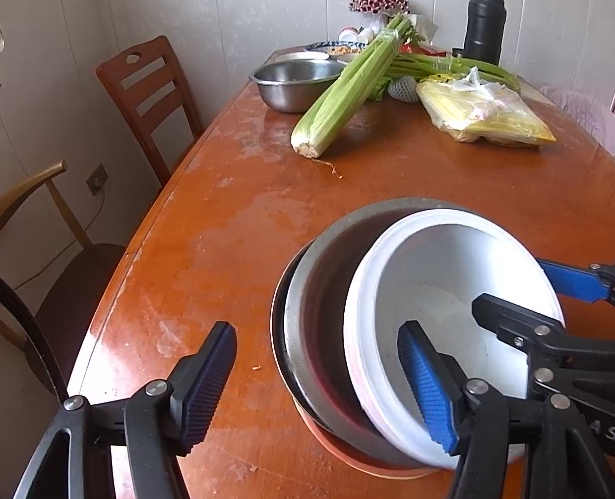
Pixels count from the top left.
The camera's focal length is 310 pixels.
Is the point at (479,86) or is the point at (451,385) the farther one from the camera? Answer in a sentence.
Of the point at (479,86) and the point at (451,385), the one farther from the camera is the point at (479,86).
How much depth separates the point at (332,260) from the point at (128,332)? Answer in a sentence.
The additional distance from the camera to the point at (128,332), beyond the point at (332,260), is 5.7 cm.
How far into the scene is the point at (81,354), counting from the camera? Answer in a sentence.
From the lens, the point at (81,354) is about 19.8 cm away.
how much deeper in the frame is the point at (175,17) than the point at (397,265)
Answer in a sentence.
The range offset of the point at (175,17) beyond the point at (397,265) is 68.3 cm.
Now find how far the point at (332,260) is from the point at (479,86). Answer in a sentence.
Measured in 3D, the distance from the point at (479,86) to the point at (332,260) is 42.6 cm.
